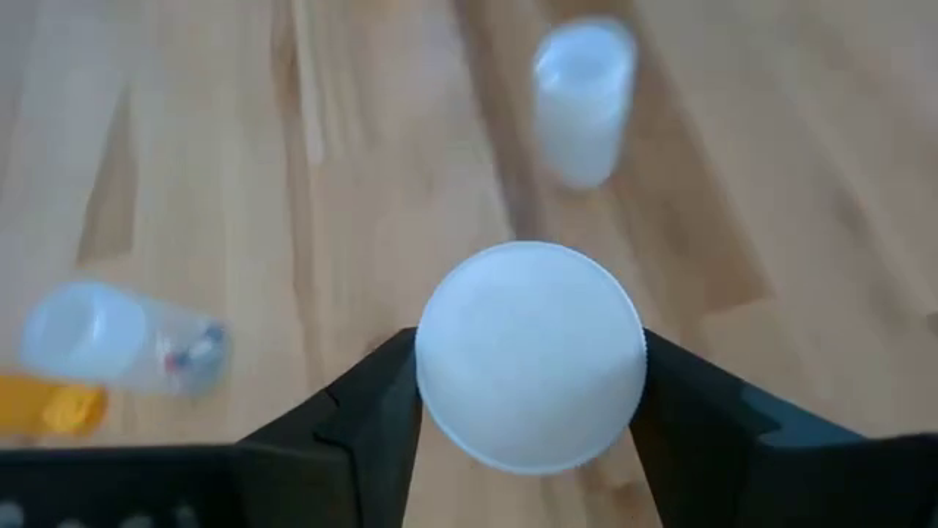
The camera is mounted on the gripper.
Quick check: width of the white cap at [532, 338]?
Approximately 0.042 m
